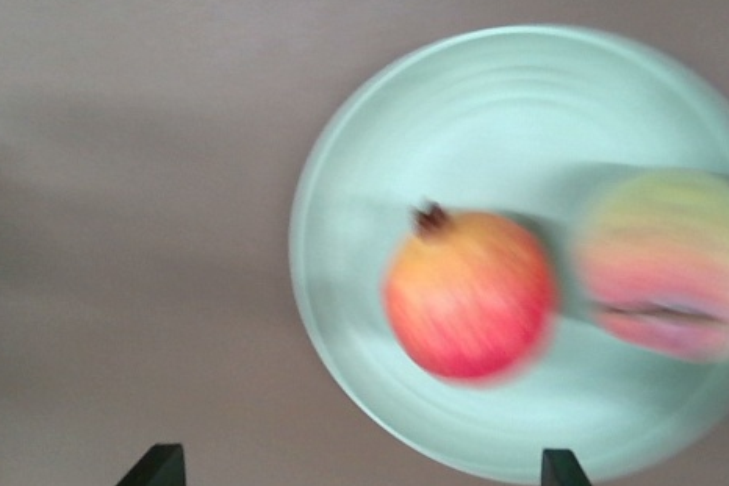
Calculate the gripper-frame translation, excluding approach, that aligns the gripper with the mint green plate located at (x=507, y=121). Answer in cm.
You point straight at the mint green plate after moving 5.9 cm to the right and 10.2 cm up.

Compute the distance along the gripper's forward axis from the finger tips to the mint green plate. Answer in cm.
Moving straight along its axis, the tool tip reaches the level of the mint green plate after 13.4 cm.

